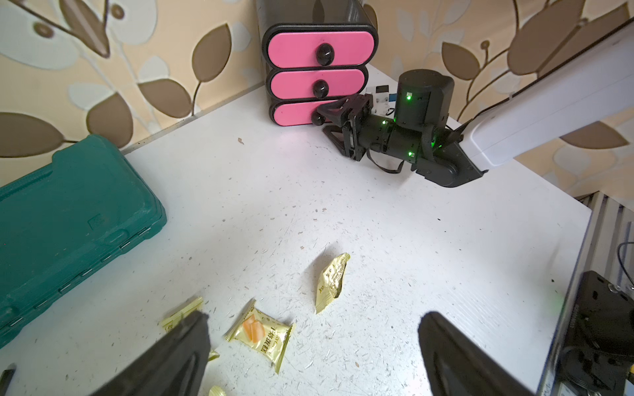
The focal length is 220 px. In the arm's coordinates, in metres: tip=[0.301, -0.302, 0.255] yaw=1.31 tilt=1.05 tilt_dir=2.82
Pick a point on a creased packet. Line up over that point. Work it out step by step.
Creased packet: at (256, 329)
Where the gripper would land: (299, 342)
Error right in the image ≈ -0.056 m
Error up in the image ≈ 0.013 m
Image right, in the arm's axes = (cos(yaw), sin(yaw)) = (cos(1.31), sin(1.31)) = (0.258, 0.966)
Image up, in the arm's axes = (-sin(yaw), cos(yaw)) = (-0.966, 0.258)
Move = error right × image right + error up × image up = -0.056 × (0.258, 0.966) + 0.013 × (-0.966, 0.258) = (-0.027, -0.051) m
Target = tip + move = (0.301, -0.302) + (-0.027, -0.051) = (0.274, -0.353) m
Distance to move = √((-0.027)² + (-0.051)²) = 0.058 m
Lined up before the move (within 0.02 m)? 0.058 ≥ 0.02, so no
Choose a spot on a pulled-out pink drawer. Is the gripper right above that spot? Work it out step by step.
Pulled-out pink drawer: at (294, 84)
Where the gripper would land: (299, 342)
Error right in the image ≈ -0.026 m
Error up in the image ≈ 0.373 m
Image right, in the arm's axes = (cos(yaw), sin(yaw)) = (cos(1.31), sin(1.31)) = (0.258, 0.966)
Image up, in the arm's axes = (-sin(yaw), cos(yaw)) = (-0.966, 0.258)
Move = error right × image right + error up × image up = -0.026 × (0.258, 0.966) + 0.373 × (-0.966, 0.258) = (-0.367, 0.071) m
Target = tip + move = (0.301, -0.302) + (-0.367, 0.071) = (-0.066, -0.231) m
Distance to move = √((-0.367)² + 0.071²) = 0.374 m
Lined up (within 0.02 m)? 0.374 ≥ 0.02, so no
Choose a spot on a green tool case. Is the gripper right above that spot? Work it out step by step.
Green tool case: at (80, 211)
Where the gripper would land: (299, 342)
Error right in the image ≈ -0.302 m
Error up in the image ≈ 0.141 m
Image right, in the arm's axes = (cos(yaw), sin(yaw)) = (cos(1.31), sin(1.31)) = (0.258, 0.966)
Image up, in the arm's axes = (-sin(yaw), cos(yaw)) = (-0.966, 0.258)
Move = error right × image right + error up × image up = -0.302 × (0.258, 0.966) + 0.141 × (-0.966, 0.258) = (-0.214, -0.255) m
Target = tip + move = (0.301, -0.302) + (-0.214, -0.255) = (0.087, -0.557) m
Distance to move = √((-0.214)² + (-0.255)²) = 0.333 m
Lined up (within 0.02 m)? 0.333 ≥ 0.02, so no
